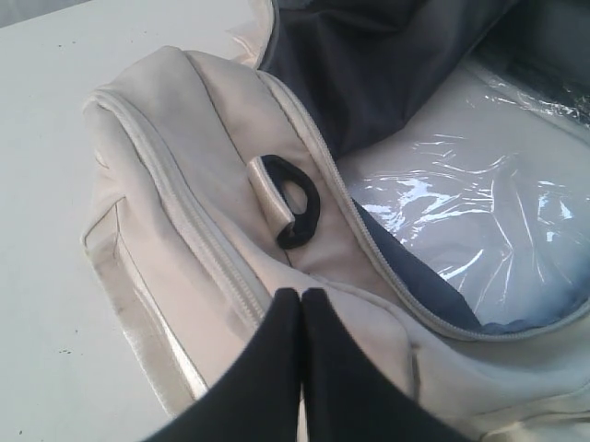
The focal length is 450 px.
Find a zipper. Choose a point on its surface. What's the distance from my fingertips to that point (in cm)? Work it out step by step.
Where the fingertips would meet: pixel (299, 321), depth ≈ 12.0 cm
Zipper: pixel (207, 243), depth ≈ 17.6 cm
Ahead = object depth - fingertip depth = 17.6 - 12.0 = 5.6 cm
Right of the fingertips ≈ -3.5 cm
Down from the fingertips ≈ -1.5 cm
Total distance = √(ahead² + right² + down²) = √(5.6² + (-3.5)² + (-1.5)²) = 6.8 cm
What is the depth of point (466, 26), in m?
0.372
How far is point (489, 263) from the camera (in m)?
0.320
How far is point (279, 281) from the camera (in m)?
0.173
